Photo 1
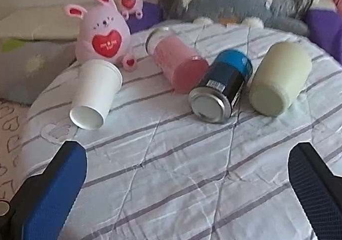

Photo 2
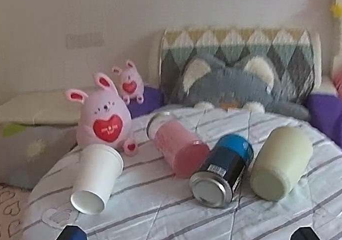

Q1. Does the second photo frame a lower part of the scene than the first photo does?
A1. No

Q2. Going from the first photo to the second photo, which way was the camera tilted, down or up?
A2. Up

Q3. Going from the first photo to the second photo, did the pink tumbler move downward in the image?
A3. Yes

